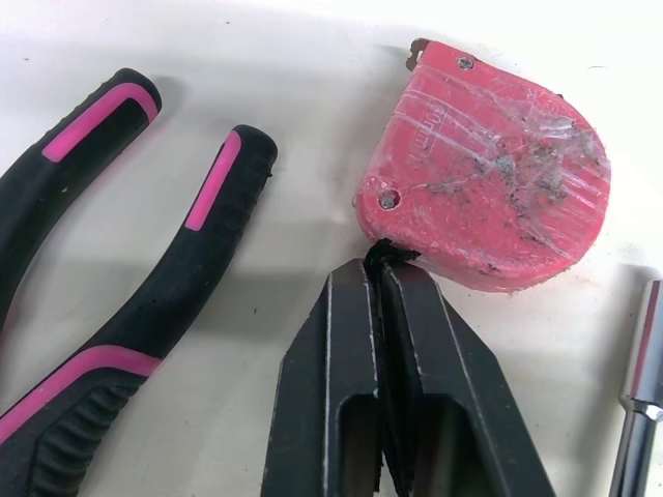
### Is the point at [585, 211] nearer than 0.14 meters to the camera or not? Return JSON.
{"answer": true}

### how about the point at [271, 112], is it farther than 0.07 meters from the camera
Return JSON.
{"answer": true}

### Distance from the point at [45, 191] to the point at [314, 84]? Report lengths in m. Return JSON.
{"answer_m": 0.081}

